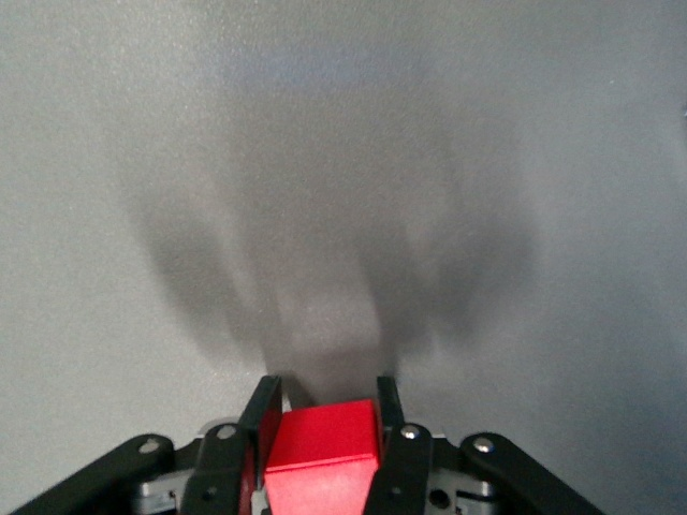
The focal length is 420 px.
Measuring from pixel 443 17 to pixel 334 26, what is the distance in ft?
0.122

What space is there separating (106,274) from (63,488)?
7.7cm

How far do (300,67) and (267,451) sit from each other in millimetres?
127

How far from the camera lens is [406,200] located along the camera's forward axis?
0.150 meters

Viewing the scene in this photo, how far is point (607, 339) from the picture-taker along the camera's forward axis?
0.163 meters

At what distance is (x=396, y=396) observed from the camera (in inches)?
5.59

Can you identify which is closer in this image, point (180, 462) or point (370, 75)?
point (180, 462)

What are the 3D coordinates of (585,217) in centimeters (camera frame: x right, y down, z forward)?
(8.9, -1.6, 15.4)

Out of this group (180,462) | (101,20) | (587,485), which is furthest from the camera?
(587,485)

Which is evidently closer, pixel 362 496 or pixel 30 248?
pixel 362 496

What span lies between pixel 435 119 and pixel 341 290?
2.74 inches

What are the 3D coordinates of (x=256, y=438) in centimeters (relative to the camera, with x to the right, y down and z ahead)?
(-2.7, 5.3, 12.2)

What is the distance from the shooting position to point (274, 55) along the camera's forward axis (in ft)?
0.458

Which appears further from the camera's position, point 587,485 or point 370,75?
point 587,485

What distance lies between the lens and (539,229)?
0.154 m

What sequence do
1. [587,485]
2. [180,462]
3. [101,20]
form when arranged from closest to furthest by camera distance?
[180,462]
[101,20]
[587,485]

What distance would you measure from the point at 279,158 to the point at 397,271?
2.33 inches

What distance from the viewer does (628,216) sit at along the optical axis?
155mm

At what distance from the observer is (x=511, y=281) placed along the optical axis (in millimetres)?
157

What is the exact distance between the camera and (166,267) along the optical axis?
0.494 ft

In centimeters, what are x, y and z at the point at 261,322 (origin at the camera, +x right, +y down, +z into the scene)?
(-3.2, 2.4, 15.6)

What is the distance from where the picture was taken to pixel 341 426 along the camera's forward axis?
0.138m

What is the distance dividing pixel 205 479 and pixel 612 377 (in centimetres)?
15.8
